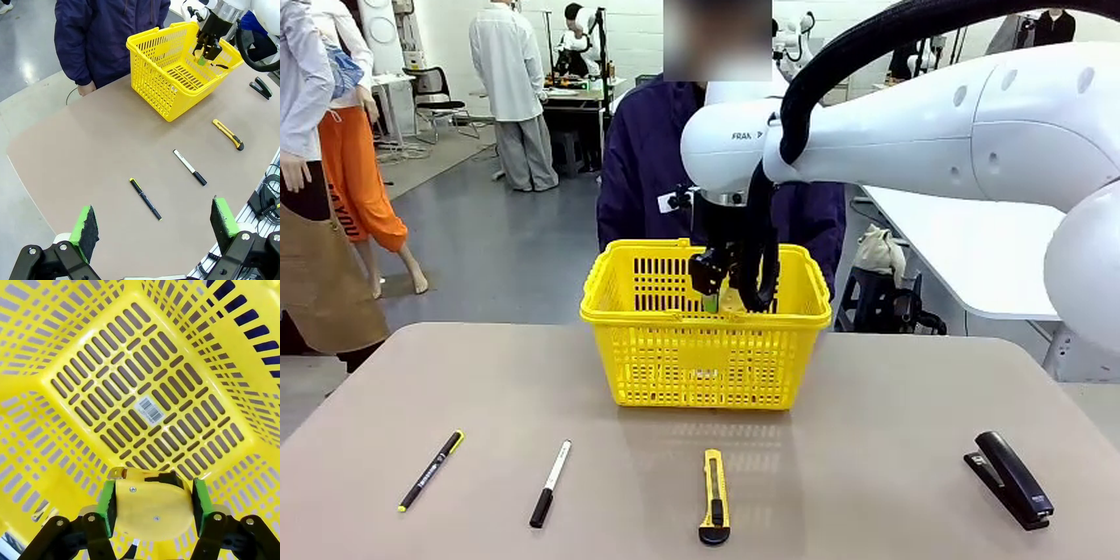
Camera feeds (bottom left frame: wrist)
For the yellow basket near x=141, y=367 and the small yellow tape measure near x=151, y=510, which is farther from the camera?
I'd go with the yellow basket.
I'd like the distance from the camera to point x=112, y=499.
Looks like 4.7 in.
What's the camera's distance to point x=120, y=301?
It's roughly 9.7 in from the lens.
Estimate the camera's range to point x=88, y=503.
8.6 in.
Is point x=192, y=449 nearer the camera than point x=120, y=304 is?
no
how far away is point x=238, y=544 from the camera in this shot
The camera is 3.3 in from point x=238, y=544.
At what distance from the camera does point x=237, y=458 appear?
About 11.3 in from the camera.
